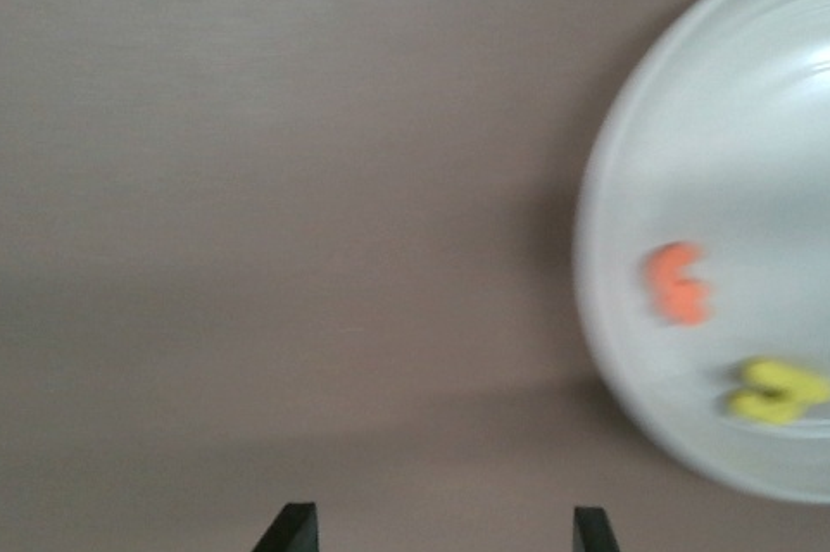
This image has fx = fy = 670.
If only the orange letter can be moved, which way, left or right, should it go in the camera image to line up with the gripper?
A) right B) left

B)

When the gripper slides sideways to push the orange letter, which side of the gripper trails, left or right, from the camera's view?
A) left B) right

A)

